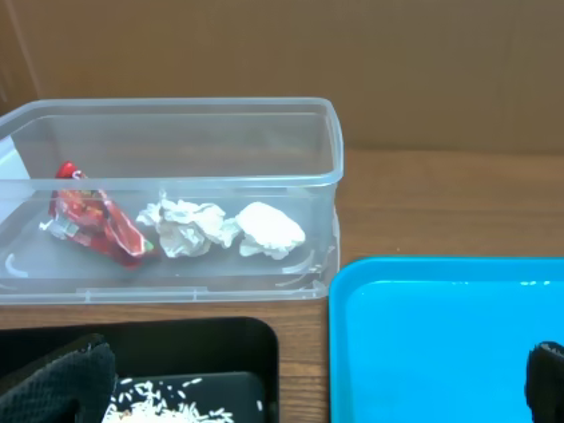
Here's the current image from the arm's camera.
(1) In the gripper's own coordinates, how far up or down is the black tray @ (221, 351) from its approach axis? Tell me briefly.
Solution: Go 0.136 meters down.
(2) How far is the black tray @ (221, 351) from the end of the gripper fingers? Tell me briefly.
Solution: About 0.205 meters straight-line.
